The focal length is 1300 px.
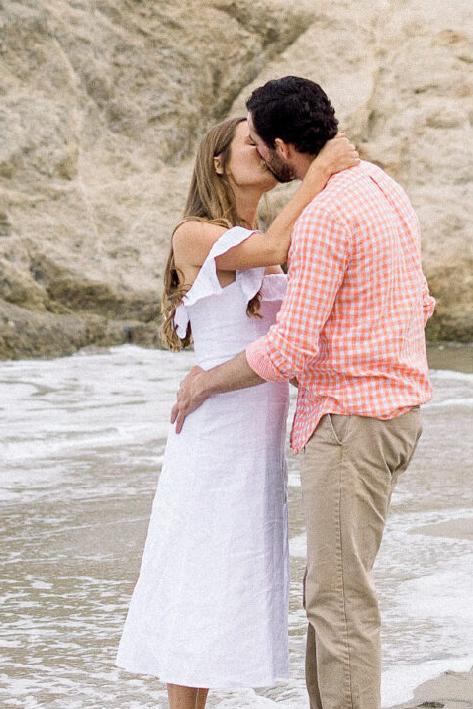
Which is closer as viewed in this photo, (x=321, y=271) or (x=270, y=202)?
(x=321, y=271)

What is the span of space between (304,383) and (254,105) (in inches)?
29.1

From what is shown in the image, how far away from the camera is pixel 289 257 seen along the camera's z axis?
3.30 m

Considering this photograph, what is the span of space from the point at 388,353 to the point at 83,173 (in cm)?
1833

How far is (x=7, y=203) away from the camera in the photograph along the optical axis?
1948cm

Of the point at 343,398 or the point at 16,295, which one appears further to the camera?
the point at 16,295

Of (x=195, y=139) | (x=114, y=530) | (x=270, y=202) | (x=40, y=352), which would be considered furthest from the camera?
(x=195, y=139)

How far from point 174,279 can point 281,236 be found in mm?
403

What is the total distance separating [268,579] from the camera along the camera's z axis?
11.3ft

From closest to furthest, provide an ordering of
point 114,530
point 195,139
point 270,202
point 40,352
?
point 114,530 → point 40,352 → point 270,202 → point 195,139

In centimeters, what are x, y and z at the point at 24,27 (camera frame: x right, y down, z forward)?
(-354, -545, 2123)

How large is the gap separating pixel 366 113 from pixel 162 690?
59.8 ft

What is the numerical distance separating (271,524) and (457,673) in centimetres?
124

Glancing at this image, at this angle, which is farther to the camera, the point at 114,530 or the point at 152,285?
the point at 152,285

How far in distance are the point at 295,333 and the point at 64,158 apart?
18.0 m

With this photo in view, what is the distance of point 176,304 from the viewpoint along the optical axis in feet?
11.7

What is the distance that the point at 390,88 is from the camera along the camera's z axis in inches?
863

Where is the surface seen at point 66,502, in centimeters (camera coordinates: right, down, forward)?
(-96, 83, 744)

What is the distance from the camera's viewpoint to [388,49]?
22.6m

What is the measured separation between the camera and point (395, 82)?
2202 centimetres

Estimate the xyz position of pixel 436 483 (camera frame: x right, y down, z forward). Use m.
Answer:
(1.19, 0.76, 7.80)

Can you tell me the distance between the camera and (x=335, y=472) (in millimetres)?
3313

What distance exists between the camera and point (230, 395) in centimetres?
340
